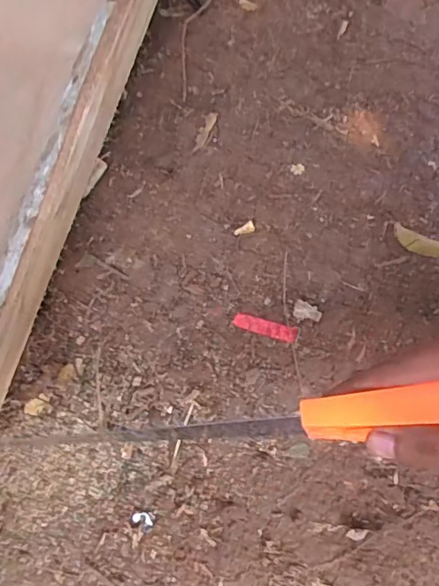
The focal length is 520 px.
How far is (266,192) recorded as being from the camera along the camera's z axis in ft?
1.699

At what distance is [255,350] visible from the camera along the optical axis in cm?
47.3

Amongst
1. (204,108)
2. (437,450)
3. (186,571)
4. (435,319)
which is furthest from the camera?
(204,108)

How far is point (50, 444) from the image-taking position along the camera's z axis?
45.4cm

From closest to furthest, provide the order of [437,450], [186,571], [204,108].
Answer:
[437,450], [186,571], [204,108]

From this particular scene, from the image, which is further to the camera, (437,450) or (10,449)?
(10,449)

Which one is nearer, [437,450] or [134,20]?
[437,450]

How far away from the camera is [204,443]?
1.481 feet

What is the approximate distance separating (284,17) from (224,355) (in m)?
0.391

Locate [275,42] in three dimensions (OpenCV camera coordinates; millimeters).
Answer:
(62, -277, 569)

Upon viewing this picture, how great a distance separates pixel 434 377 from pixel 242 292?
0.249m

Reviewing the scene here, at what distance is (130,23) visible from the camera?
48.8cm

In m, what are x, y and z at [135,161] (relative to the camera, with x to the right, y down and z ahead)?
(-0.085, -0.134, 0.529)

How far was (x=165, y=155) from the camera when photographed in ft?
1.734

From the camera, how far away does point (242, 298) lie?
486mm

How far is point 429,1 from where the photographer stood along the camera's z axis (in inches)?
23.03

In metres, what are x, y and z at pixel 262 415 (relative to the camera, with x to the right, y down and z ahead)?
(0.038, 0.108, 0.458)

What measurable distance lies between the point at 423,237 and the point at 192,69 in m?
0.302

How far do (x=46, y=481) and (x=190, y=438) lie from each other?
127 millimetres

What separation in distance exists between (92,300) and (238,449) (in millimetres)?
189

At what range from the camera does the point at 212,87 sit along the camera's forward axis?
554 millimetres

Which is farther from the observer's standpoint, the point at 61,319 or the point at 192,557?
the point at 61,319

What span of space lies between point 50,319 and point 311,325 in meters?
0.240
